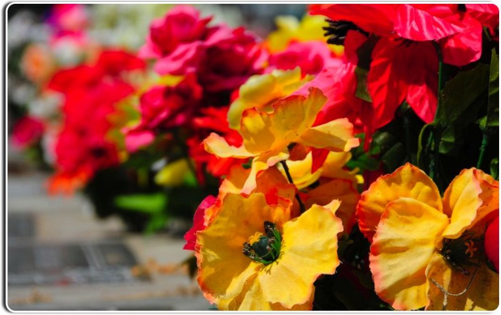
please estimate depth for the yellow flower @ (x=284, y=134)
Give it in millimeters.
690 millimeters

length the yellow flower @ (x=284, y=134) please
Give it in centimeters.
9 centimeters

